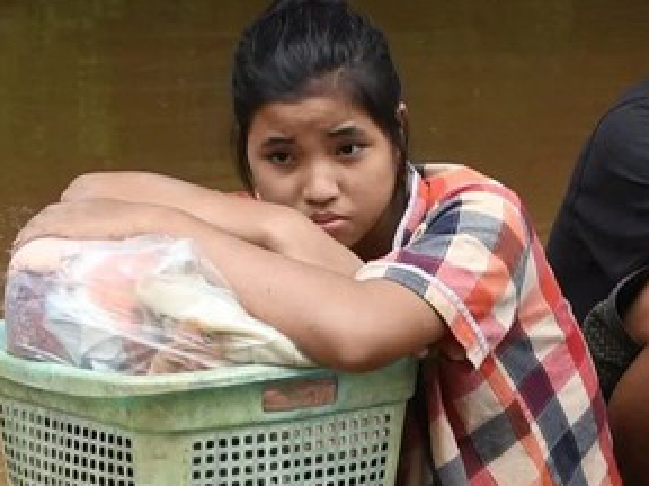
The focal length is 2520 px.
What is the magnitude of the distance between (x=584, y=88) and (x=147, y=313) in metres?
7.69

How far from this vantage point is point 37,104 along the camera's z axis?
33.4 feet

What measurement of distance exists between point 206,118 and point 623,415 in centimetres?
626

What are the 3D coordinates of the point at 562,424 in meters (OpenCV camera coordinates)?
(0.32, 0.24, 3.38)

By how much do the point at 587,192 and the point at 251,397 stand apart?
41.3 inches

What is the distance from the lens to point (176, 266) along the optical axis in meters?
3.12

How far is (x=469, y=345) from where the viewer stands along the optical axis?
3.19m

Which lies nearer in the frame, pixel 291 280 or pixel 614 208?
pixel 291 280

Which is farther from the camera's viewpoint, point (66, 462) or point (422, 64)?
point (422, 64)

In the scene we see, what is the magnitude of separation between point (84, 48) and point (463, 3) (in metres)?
2.36

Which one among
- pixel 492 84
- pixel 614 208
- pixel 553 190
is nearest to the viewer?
pixel 614 208

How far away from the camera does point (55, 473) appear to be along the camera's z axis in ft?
10.4

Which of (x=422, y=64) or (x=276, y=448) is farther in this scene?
(x=422, y=64)

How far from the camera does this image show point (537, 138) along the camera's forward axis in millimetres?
9626

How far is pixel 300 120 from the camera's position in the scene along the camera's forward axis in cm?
338

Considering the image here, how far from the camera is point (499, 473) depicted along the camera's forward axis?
3313mm

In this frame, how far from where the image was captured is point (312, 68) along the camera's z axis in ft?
11.1

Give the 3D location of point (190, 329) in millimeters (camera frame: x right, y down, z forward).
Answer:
(-162, 105, 3055)

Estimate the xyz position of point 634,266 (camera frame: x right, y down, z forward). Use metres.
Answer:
(0.46, 0.04, 3.78)

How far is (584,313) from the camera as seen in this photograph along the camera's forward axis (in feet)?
13.1

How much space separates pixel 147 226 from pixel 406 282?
34 centimetres

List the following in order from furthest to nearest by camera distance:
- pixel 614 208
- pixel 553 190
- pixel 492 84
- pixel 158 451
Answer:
pixel 492 84, pixel 553 190, pixel 614 208, pixel 158 451

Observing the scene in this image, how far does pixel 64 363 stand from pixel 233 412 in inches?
8.9
